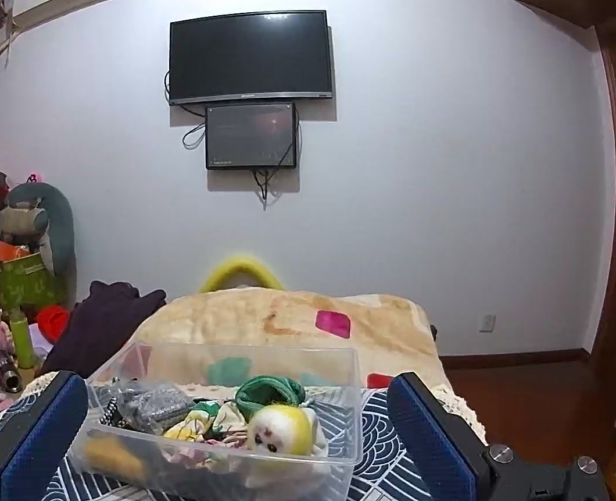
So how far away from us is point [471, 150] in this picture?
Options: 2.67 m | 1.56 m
1.56 m
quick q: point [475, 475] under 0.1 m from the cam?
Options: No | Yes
Yes
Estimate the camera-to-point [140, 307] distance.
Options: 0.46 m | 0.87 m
0.87 m
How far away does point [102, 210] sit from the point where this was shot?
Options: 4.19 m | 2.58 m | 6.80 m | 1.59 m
1.59 m
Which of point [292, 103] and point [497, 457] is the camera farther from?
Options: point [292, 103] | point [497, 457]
point [292, 103]
